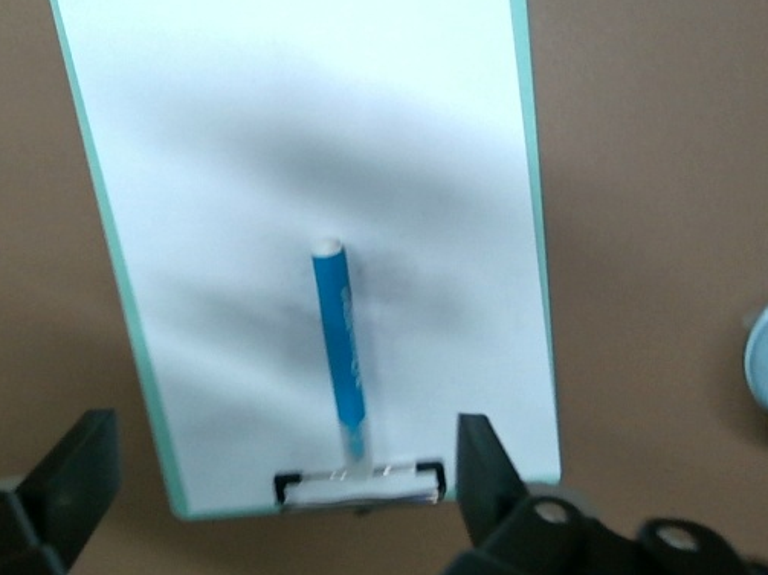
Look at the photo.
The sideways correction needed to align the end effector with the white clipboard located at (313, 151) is 0.003 m right.
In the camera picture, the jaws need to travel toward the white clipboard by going up.
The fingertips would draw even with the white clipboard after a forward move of 0.137 m.
